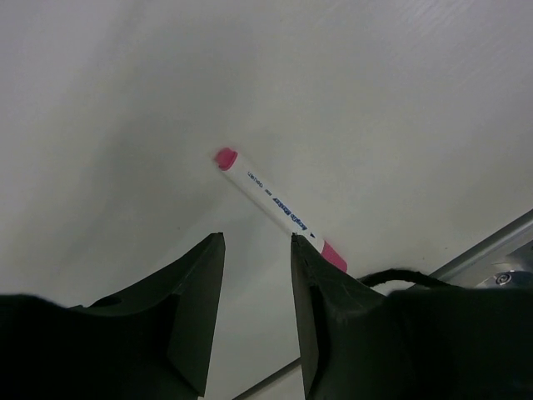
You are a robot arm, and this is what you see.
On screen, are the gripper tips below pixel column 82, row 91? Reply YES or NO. YES.
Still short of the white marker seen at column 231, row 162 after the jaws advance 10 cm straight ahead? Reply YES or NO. NO.
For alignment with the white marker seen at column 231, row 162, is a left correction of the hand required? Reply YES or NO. YES.
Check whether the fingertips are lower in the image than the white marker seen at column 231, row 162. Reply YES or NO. YES.
